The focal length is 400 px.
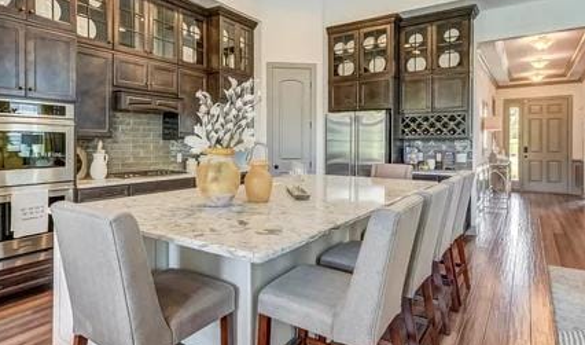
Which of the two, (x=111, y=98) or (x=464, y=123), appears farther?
(x=464, y=123)

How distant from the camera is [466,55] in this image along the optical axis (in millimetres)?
5206

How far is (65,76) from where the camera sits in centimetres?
309

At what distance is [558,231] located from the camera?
5.94 m

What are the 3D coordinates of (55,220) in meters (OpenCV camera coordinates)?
(-0.88, 0.18, 1.40)

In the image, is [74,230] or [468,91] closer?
[74,230]

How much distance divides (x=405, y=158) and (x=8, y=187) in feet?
16.3

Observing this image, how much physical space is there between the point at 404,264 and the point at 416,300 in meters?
1.82

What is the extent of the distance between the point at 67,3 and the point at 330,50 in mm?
3737

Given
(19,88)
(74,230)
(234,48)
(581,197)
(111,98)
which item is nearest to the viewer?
(74,230)

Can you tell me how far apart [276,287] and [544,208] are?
804cm

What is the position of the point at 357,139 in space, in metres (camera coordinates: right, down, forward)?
(0.91, -0.47, 5.72)

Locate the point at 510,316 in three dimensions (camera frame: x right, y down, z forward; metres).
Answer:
(1.53, 1.02, 3.00)

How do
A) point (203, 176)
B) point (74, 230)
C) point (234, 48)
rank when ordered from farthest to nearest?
1. point (234, 48)
2. point (203, 176)
3. point (74, 230)

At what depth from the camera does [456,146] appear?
571 cm

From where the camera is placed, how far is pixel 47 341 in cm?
237

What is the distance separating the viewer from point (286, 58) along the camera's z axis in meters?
5.82

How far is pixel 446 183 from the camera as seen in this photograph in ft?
7.76

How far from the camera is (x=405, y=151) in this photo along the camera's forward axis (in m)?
5.99

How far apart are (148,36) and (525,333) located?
13.9 feet

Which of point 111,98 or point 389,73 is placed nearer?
point 111,98

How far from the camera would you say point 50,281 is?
311cm

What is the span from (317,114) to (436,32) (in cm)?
190
